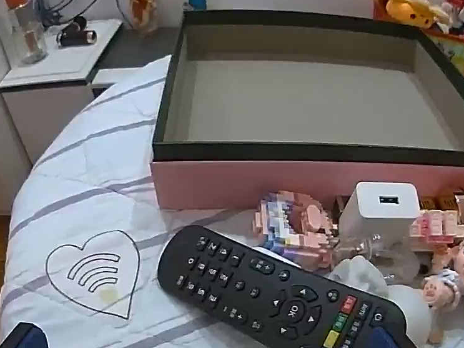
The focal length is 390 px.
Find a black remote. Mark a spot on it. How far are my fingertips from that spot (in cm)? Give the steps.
Where the fingertips would meet: at (203, 315), depth ≈ 13.1 cm
Black remote: at (315, 321), depth ≈ 17.1 cm
Forward = object depth − fingertip depth = 17.1 − 13.1 = 4.0 cm
Right of the fingertips ≈ 5.2 cm
Down from the fingertips ≈ 1.5 cm
Straight-line distance = √(forward² + right² + down²) = √(4.0² + 5.2² + 1.5²) = 6.7 cm
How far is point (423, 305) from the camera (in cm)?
18.6
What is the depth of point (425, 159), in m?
0.231
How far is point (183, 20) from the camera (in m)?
0.377
